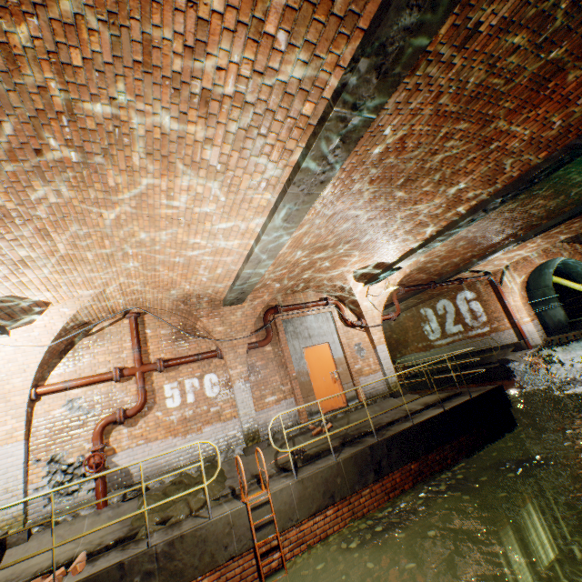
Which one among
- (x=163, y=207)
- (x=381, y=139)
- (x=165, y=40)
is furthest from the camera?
(x=163, y=207)

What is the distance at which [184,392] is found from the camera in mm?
7855

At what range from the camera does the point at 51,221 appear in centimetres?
395

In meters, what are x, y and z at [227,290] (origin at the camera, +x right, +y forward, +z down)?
(-1.60, 7.36, -0.01)

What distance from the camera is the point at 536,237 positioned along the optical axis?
1248cm

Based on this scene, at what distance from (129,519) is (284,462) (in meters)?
3.36

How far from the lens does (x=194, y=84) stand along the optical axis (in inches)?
109

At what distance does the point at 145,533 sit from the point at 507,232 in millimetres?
12766

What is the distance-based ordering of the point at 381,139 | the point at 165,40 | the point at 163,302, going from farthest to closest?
the point at 163,302
the point at 381,139
the point at 165,40

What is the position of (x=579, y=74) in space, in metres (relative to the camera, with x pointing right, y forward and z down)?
(3.98, 4.01, -2.99)

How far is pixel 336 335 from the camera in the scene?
10.3 metres

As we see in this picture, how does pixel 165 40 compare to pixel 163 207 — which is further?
pixel 163 207

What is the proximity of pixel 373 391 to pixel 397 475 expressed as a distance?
333 cm

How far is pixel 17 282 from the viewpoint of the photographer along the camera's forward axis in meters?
4.81

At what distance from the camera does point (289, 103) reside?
3004 millimetres

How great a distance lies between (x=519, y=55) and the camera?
3.53 metres

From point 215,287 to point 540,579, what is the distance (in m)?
10.8

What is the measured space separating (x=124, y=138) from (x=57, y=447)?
699 cm

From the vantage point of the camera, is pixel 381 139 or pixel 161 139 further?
pixel 381 139

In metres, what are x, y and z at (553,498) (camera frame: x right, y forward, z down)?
(10.14, 11.25, 8.03)

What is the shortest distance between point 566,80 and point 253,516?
8.60 m

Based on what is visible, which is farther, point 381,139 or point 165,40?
point 381,139

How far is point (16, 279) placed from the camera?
4.74 meters
